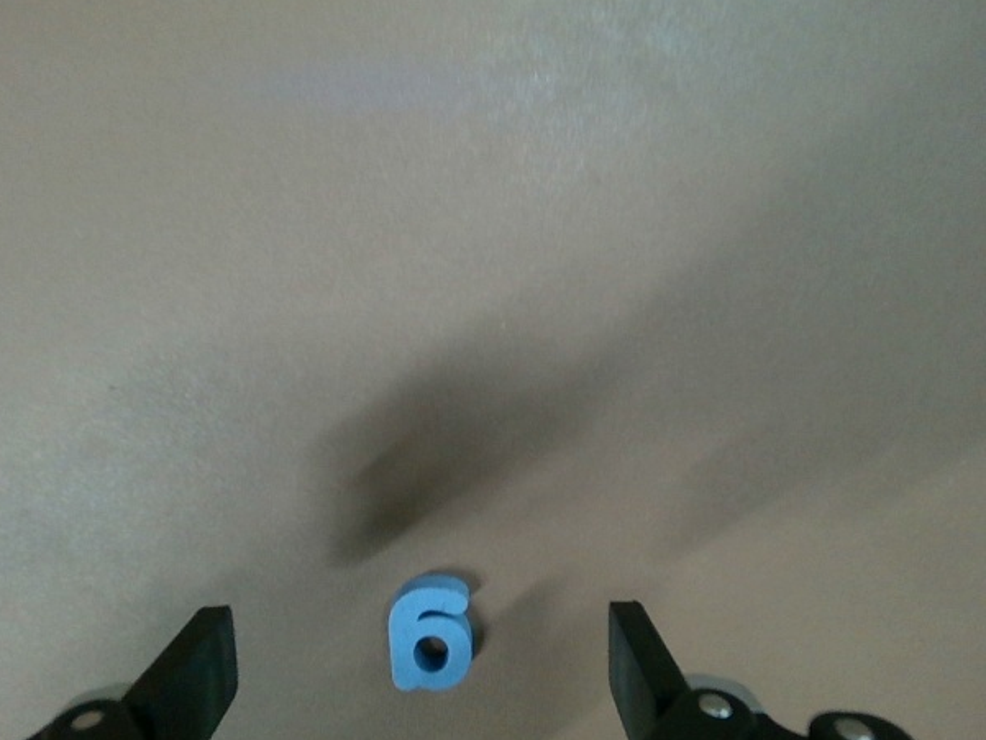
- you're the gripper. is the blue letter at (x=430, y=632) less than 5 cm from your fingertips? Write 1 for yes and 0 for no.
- 1
